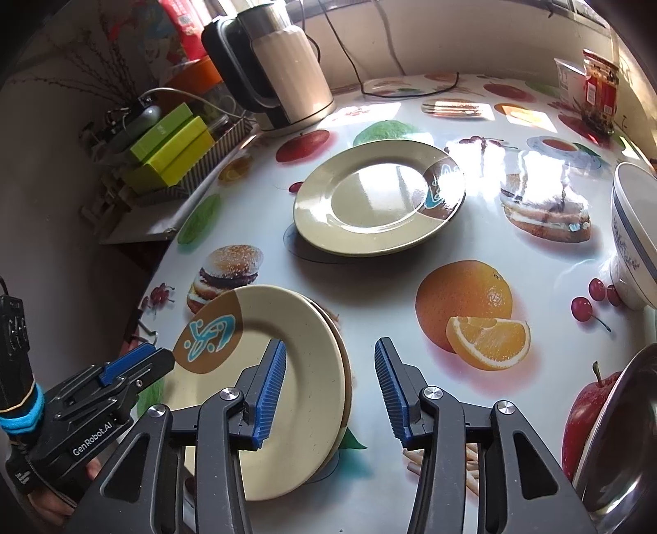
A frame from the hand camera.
[request] Does the camera see the spot at pixel (x=472, y=257) from a shorter distance than the spot at pixel (x=510, y=374)? Reply YES or NO.
[reply] NO.
[request] Does the camera see the spot at pixel (x=281, y=348) from a shorter distance than the spot at pixel (x=305, y=226)? Reply YES or NO.
[reply] YES.
[request] Does the camera see the tablecloth located at (x=390, y=279) from a shorter distance than the spot at pixel (x=222, y=258)? Reply YES or NO.
[reply] YES.
[request] Does the camera see the spot at pixel (x=208, y=156) from a shorter distance than the spot at pixel (x=214, y=291)? Reply YES or NO.
[reply] NO.
